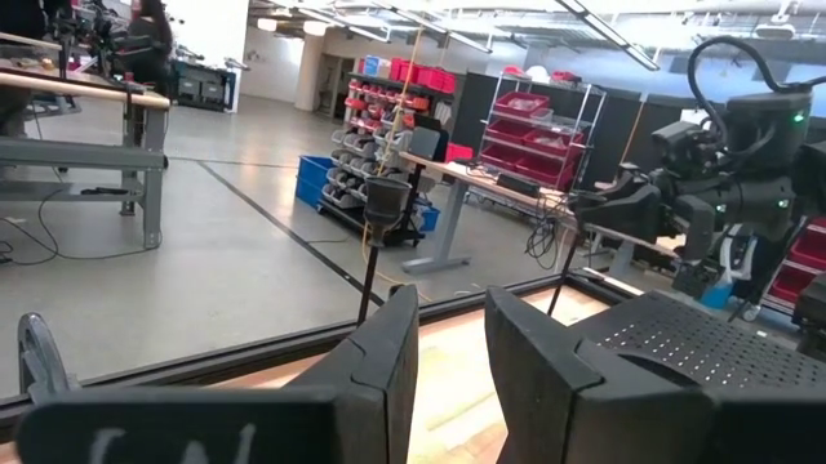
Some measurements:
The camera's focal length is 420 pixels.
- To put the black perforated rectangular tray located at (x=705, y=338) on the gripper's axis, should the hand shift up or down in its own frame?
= down
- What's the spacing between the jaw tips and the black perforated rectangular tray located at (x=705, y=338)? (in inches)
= 12.3
